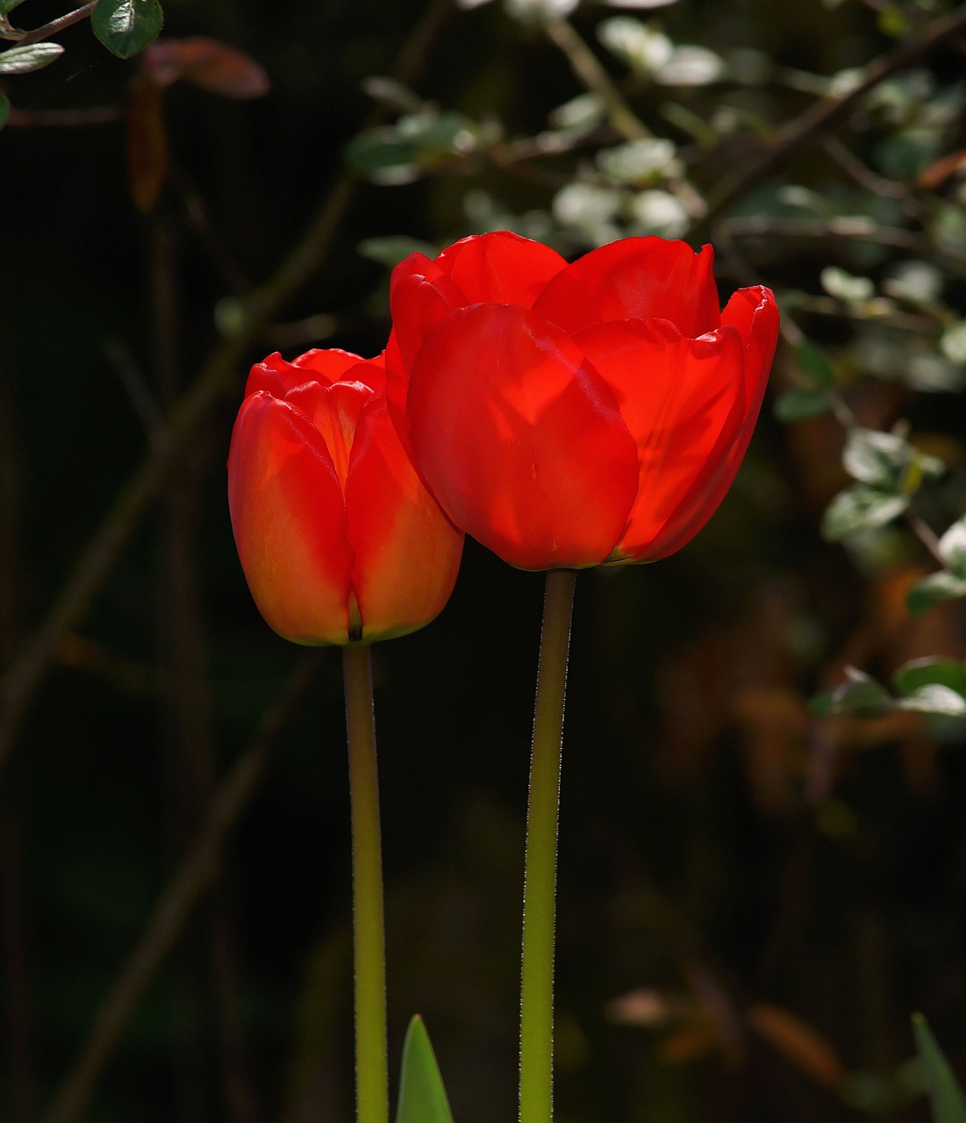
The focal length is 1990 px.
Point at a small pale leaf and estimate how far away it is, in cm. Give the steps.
Location: (861, 511)
Endpoints: (822, 522), (908, 497)
Size in pixels = sqrt((908 - 822)**2 + (522 - 497)**2) = 90 px
Real size ~ 2.2 cm
Distance from the camera = focal length * real size / size in pixels = 1990 * 2.2 / 90 = 48.6 cm
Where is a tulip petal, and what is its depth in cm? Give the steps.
Location: (740, 425)
Endpoints: (673, 553), (769, 289)
Size in pixels = sqrt((769 - 673)**2 + (553 - 289)**2) = 281 px
Real size ~ 5.0 cm
Distance from the camera = focal length * real size / size in pixels = 1990 * 5.0 / 281 = 35.4 cm
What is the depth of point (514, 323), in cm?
34.3
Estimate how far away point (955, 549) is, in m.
0.47
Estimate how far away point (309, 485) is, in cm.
36.1
